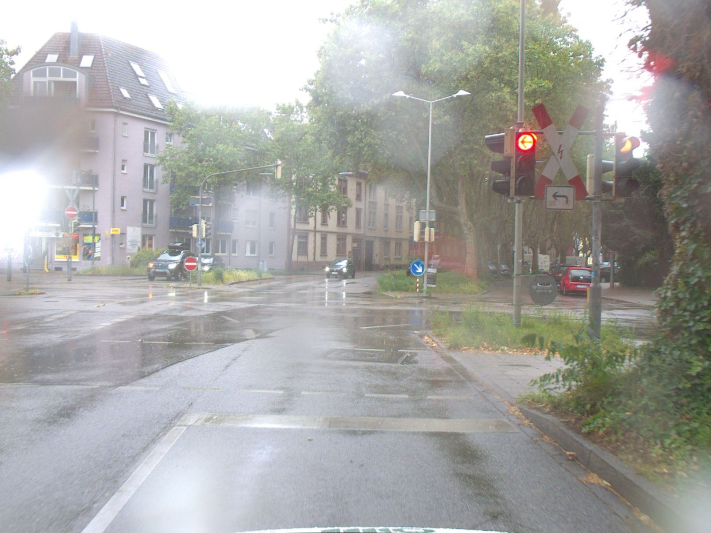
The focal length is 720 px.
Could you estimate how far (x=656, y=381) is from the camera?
590 cm

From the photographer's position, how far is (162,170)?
56936 millimetres

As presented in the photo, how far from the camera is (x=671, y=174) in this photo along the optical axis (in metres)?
6.01

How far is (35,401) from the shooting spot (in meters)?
7.23

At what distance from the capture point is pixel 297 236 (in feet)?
252

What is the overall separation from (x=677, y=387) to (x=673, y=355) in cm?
32

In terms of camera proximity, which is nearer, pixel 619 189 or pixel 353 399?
pixel 353 399

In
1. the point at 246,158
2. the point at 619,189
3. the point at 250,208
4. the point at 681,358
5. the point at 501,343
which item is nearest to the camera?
the point at 681,358

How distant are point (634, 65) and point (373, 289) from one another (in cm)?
3056

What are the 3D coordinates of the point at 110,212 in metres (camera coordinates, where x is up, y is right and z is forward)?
(4.01, -18.95, 55.08)

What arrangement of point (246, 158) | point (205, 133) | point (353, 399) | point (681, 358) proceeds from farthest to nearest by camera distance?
point (246, 158) → point (205, 133) → point (353, 399) → point (681, 358)

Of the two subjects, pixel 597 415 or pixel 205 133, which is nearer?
pixel 597 415

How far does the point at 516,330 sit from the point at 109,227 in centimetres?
4796

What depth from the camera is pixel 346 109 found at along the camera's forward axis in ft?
119

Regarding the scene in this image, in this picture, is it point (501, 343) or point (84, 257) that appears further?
point (84, 257)

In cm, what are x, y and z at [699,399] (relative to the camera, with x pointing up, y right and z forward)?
(-96, 260, 549)

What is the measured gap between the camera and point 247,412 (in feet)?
22.8

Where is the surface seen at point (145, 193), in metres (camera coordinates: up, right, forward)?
(5.64, -17.09, 57.97)

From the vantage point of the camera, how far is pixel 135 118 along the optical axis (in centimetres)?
5703

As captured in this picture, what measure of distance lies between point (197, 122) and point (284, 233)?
19.1 metres

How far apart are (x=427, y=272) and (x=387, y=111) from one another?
9.66 m

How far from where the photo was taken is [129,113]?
184 feet

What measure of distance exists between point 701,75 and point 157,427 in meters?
5.27
